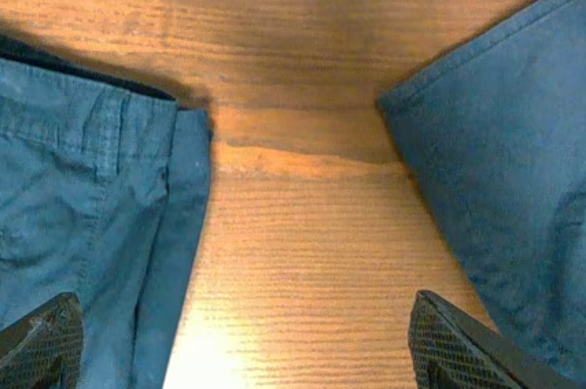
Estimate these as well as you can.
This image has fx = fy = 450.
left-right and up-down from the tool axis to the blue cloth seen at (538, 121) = right 0.204 metres and down 0.028 metres
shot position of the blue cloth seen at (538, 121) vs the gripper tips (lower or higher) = higher
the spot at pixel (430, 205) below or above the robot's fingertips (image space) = above
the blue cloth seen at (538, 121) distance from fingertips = 0.302 metres
